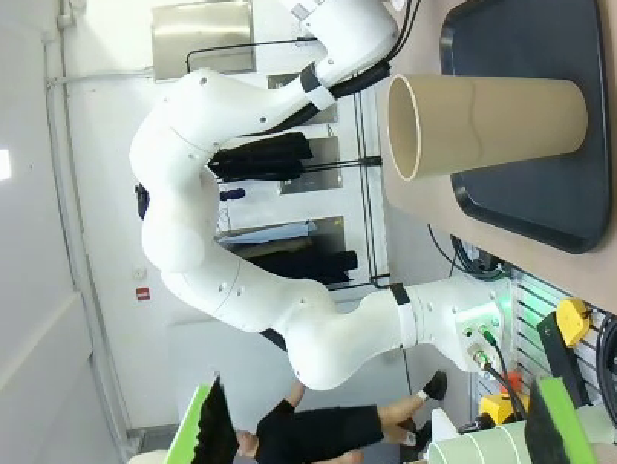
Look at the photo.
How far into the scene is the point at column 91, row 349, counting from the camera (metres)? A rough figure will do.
4.14 m.
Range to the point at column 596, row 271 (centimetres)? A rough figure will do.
44 cm.
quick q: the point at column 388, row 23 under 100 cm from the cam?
Yes.
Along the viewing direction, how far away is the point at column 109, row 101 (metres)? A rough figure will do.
4.17 m.
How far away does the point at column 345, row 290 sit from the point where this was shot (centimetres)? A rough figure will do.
421 cm.
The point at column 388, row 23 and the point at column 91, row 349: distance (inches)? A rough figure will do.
162 in.
